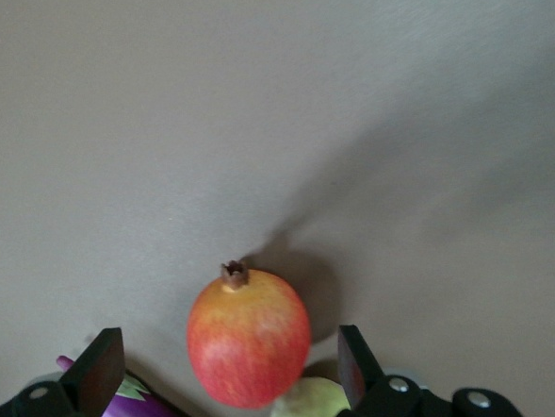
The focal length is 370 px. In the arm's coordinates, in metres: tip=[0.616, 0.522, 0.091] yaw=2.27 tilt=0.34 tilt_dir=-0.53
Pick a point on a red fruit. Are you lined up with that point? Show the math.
Red fruit: at (250, 337)
Spot straight below the gripper: (253, 301)
Gap right in the picture ≈ 0.003 m
Gap up in the picture ≈ -0.013 m
Picture right, in the arm's axes = (cos(yaw), sin(yaw)) = (cos(2.27), sin(2.27)) = (-0.644, 0.765)
Picture up, in the arm's axes = (-sin(yaw), cos(yaw)) = (-0.765, -0.644)
Move = gap right × picture right + gap up × picture up = 0.003 × (-0.644, 0.765) + (-0.013) × (-0.765, -0.644) = (0.008, 0.011) m
New position = tip + move = (0.616, 0.522) + (0.008, 0.011) = (0.624, 0.533) m
Distance to move = √(0.008² + 0.011²) = 0.014 m
Lined up (within 0.02 m)? 0.014 < 0.02, so yes
